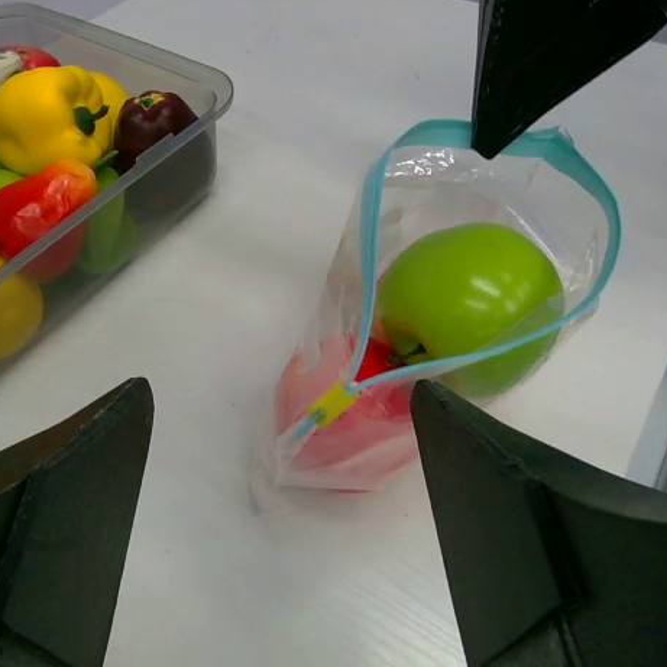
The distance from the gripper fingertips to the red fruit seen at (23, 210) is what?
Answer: 27.3 centimeters
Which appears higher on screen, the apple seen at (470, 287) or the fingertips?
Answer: the apple seen at (470, 287)
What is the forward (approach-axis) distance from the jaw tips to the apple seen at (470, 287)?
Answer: 8.2 centimeters
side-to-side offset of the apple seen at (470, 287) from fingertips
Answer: 7.5 centimeters right
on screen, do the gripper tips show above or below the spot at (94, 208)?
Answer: below
